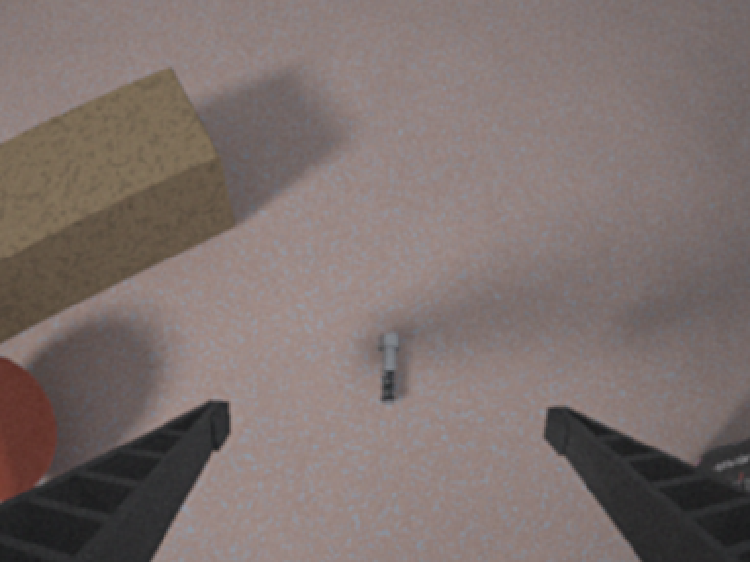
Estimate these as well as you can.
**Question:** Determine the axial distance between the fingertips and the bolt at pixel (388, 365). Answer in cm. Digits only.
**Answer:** 5.4

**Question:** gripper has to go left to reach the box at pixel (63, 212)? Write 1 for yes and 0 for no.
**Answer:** 1

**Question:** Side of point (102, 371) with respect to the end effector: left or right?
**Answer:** left

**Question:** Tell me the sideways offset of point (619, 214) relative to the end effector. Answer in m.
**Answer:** 0.134 to the right

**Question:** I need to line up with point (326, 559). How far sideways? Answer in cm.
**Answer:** 2.2 to the left

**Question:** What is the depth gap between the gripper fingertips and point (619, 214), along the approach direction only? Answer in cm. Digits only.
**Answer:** 11.7

